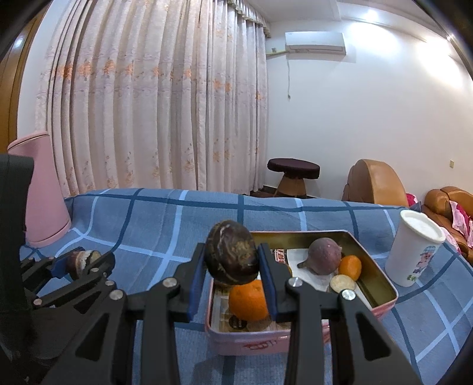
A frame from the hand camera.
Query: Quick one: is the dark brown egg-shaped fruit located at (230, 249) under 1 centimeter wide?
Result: no
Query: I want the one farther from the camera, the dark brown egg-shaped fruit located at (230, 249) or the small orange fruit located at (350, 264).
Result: small orange fruit
